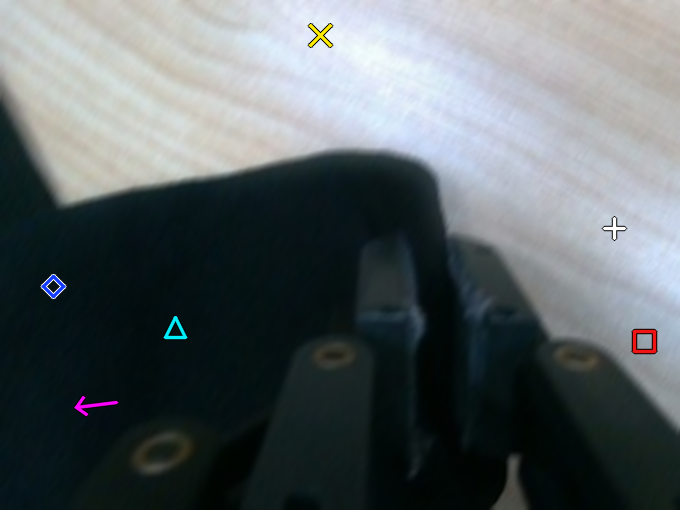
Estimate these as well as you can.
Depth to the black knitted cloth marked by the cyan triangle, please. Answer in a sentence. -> From where the picture was taken, the black knitted cloth marked by the cyan triangle is about 10.0 cm away.
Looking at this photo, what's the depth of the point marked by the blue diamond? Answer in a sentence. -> Measured from the camera, the point marked by the blue diamond is 10.2 cm away.
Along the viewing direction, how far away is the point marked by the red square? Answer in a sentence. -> The image puts the point marked by the red square at a depth of 10.4 cm.
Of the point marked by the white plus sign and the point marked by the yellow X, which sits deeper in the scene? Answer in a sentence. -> Between the point marked by the white plus sign and the point marked by the yellow X, the more distant from the lens is the point marked by the yellow X.
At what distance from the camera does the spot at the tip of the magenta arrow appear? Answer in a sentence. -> Along the camera's viewing axis, the spot at the tip of the magenta arrow is 9.8 cm out.
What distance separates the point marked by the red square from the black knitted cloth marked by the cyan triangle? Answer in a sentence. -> A string stretched from the point marked by the red square to the black knitted cloth marked by the cyan triangle would measure 9.9 cm.
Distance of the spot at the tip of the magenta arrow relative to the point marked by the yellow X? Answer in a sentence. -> Measured in 3D, the distance from the point marked by the yellow X to the spot at the tip of the magenta arrow is 10.2 cm.
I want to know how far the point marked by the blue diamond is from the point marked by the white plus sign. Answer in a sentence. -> The real-world distance between the point marked by the blue diamond and the point marked by the white plus sign is approximately 12.0 cm.
